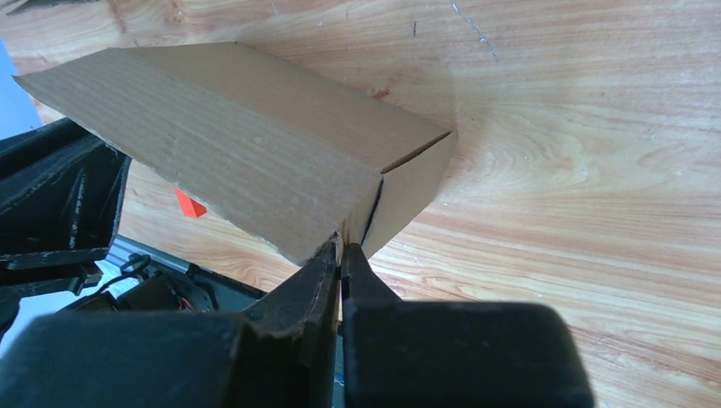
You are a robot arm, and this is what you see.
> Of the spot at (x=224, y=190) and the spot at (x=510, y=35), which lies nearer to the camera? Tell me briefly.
The spot at (x=224, y=190), I think.
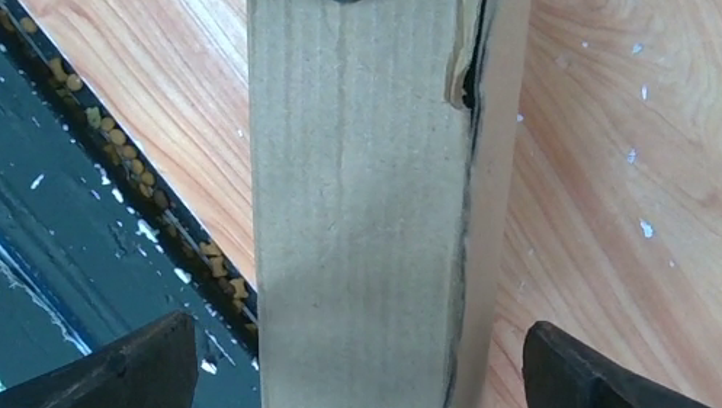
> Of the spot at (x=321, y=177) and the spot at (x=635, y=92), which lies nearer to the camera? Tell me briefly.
The spot at (x=321, y=177), I think.
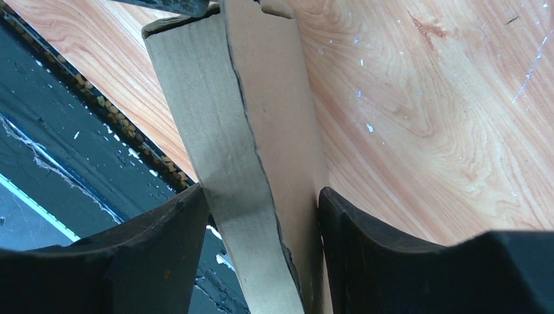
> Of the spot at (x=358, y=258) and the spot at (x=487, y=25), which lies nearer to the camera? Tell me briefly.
The spot at (x=358, y=258), I think.
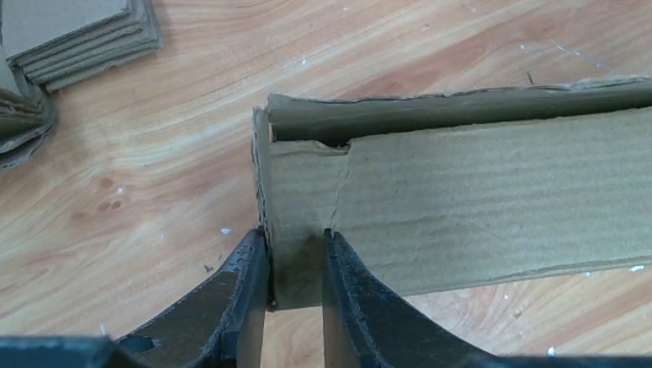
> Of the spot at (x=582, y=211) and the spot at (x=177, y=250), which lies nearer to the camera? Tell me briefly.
The spot at (x=582, y=211), I think.
